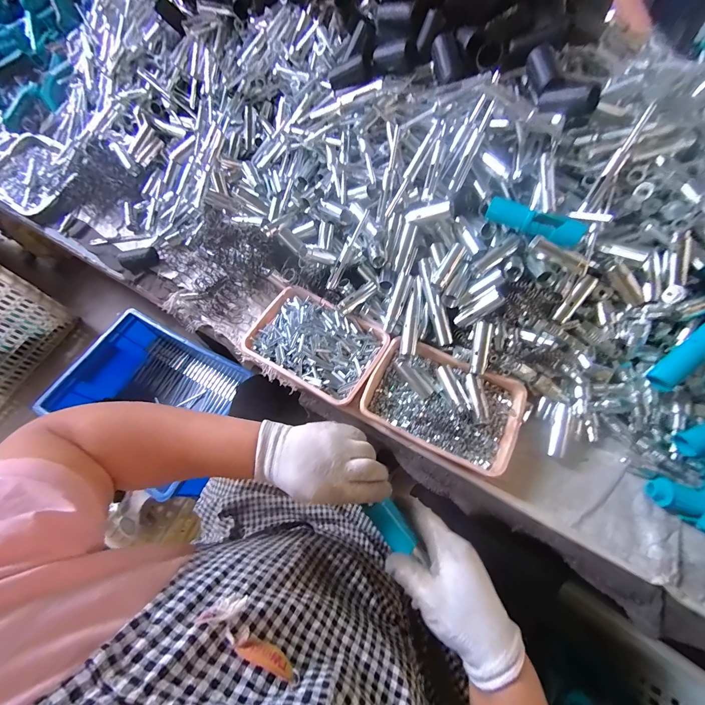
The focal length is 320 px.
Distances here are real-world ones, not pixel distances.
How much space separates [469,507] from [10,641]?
0.446 meters

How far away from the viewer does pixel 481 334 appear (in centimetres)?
43.7

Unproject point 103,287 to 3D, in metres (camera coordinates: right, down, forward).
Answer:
(-1.008, -0.263, 1.286)

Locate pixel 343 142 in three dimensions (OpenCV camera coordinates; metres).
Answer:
(-0.014, -0.332, 0.502)

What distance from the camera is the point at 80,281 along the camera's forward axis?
1.292m

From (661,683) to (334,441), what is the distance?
0.879 m

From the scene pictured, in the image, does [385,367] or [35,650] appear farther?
[385,367]

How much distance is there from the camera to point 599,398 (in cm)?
44.2

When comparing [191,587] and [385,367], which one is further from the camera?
[385,367]

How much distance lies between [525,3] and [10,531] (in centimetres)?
78.3

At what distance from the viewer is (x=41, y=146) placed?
30.58 inches

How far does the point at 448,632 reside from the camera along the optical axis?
0.890 feet

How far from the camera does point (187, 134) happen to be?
2.148 feet

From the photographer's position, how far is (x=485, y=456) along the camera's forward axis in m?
0.423

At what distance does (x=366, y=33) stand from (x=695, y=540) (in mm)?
820

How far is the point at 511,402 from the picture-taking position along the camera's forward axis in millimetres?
449

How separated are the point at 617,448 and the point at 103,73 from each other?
120.4cm

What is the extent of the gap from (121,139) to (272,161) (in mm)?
373

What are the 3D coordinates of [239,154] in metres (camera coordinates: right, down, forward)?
(-0.222, -0.388, 0.621)

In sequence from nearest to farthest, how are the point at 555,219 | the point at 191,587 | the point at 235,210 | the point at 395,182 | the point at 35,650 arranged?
the point at 35,650
the point at 191,587
the point at 555,219
the point at 395,182
the point at 235,210

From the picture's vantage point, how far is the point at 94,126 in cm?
69.7

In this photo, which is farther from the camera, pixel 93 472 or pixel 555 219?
pixel 555 219

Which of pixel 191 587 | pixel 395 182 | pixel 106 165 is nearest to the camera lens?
pixel 191 587
